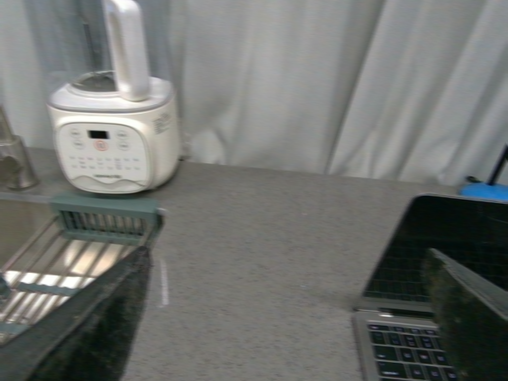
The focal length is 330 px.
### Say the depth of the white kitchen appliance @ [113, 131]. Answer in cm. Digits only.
52

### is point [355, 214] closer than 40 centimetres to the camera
no

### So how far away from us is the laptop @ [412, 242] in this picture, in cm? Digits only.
32

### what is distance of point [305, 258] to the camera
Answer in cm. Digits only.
50

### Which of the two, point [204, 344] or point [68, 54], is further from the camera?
point [68, 54]

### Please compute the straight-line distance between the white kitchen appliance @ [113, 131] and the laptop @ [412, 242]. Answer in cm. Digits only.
45

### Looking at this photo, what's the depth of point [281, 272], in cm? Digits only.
47

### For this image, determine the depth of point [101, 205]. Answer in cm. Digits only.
58

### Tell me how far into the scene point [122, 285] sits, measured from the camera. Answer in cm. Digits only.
8

